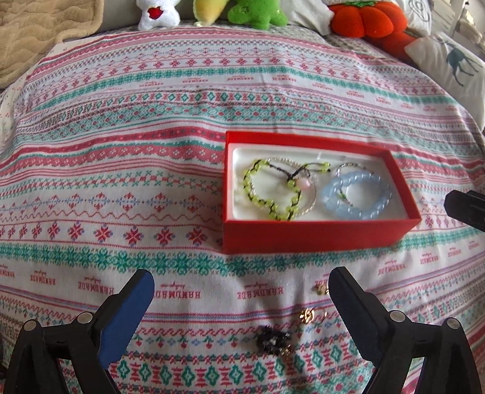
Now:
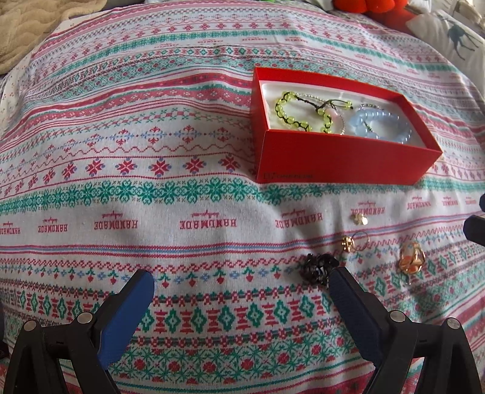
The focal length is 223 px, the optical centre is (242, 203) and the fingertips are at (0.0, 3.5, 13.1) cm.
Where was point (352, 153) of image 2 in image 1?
[316, 233]
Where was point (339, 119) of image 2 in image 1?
[311, 189]
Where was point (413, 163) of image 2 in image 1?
[388, 231]
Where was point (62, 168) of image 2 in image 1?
[48, 226]
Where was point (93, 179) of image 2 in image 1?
[75, 243]
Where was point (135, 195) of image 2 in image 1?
[111, 264]
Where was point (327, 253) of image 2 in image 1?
[282, 327]
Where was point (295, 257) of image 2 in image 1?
[252, 327]
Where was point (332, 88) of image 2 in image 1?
[310, 148]
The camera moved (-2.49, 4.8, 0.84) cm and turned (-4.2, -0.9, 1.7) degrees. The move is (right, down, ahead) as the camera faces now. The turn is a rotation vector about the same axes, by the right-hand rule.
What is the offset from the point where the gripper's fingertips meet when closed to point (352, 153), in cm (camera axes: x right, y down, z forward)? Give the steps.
Same point in image 1: (316, 233)
Lens distortion: too large to triangulate
Depth by eye ≈ 15.2 cm
Right of the camera ≈ 8.4 cm
Down from the camera ≈ -3.9 cm
Offset = (right, down, depth) - fingertips = (8.4, -3.9, 15.2) - (0.0, 3.5, 13.1) = (8.4, -7.4, 2.1) cm
If I closed now, would that point be between the fingertips? no
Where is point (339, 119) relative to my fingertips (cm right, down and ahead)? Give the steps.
Same point in image 1: (311, 189)
Lens distortion: too large to triangulate
Depth by eye ≈ 17.7 cm
Right of the camera ≈ 8.7 cm
Down from the camera ≈ -7.6 cm
Offset = (right, down, depth) - fingertips = (8.7, -7.6, 17.7) - (0.0, 3.5, 13.1) = (8.7, -11.1, 4.6) cm
If I closed now, would that point be between the fingertips? no
